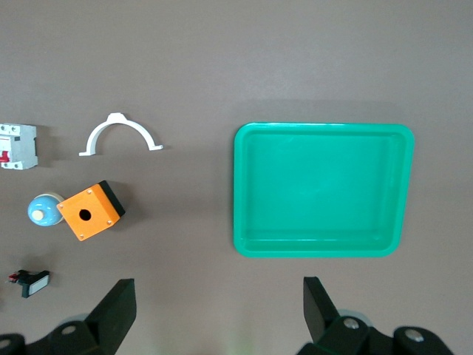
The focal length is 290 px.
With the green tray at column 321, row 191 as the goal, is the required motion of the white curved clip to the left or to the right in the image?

right

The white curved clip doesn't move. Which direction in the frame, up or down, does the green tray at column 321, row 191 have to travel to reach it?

up

